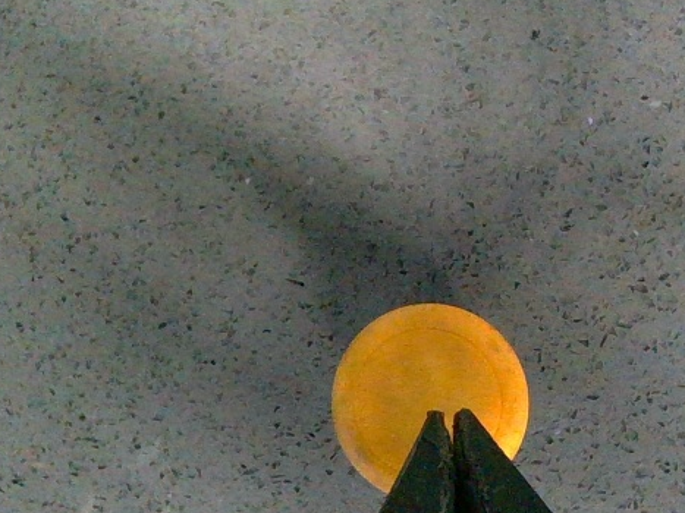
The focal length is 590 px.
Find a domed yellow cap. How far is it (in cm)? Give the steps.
Pixel: (421, 359)
Endpoints: (333, 416), (519, 366)
Apparent size = sqrt((519 - 333)^2 + (416 - 366)^2) = 193 px
Physical size: about 3.5 cm
Depth = focal length * physical size / apparent size = 590 * 3.5 / 193 = 10.7 cm
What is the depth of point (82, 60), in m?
0.202
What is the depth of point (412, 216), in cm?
18.2
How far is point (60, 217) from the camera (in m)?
0.194
